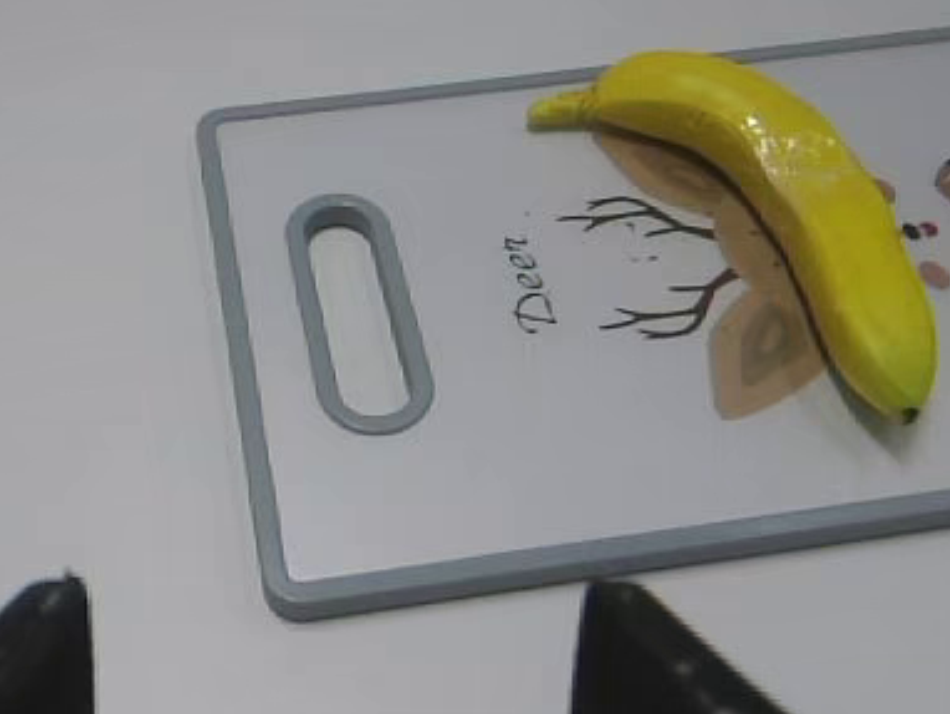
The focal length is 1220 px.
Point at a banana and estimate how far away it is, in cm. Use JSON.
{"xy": [710, 105], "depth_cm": 45.2}
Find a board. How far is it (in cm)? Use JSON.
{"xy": [583, 434], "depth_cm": 40.2}
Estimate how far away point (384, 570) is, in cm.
37.3
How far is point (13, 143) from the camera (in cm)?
50.1
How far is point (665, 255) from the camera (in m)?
0.448
